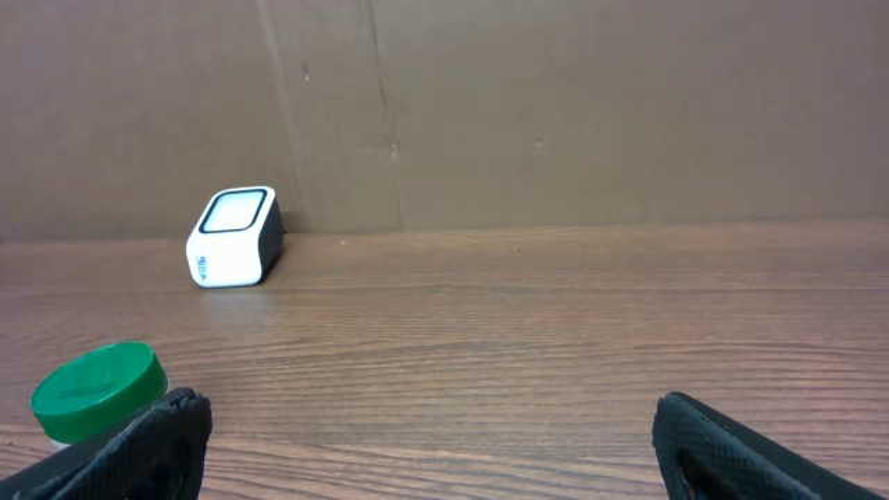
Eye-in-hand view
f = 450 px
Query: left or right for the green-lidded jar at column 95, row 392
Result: Confirmed: left.
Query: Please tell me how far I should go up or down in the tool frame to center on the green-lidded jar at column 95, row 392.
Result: Move 5 in down.
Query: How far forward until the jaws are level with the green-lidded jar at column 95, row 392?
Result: The green-lidded jar at column 95, row 392: 5 in.
